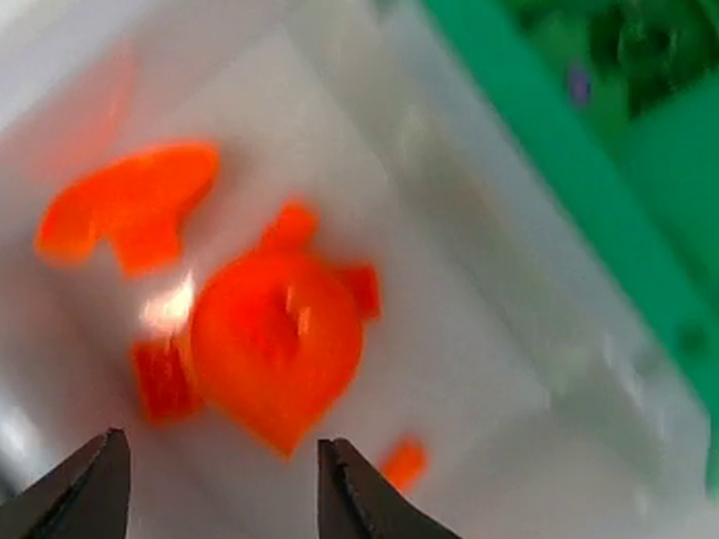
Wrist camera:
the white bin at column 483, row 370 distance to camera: 0.241 m.
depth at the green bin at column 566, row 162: 0.162 m.
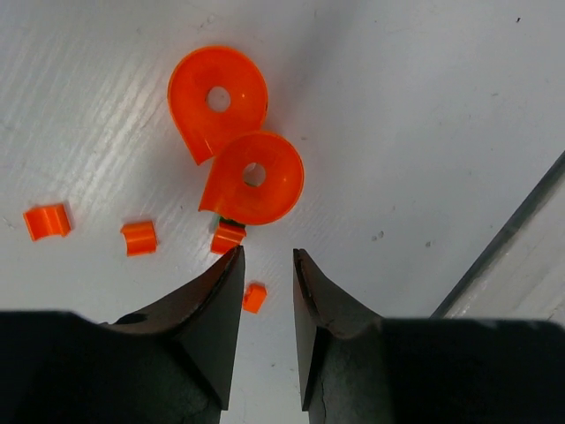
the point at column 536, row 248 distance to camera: 0.259 m.
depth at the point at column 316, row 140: 0.200 m.
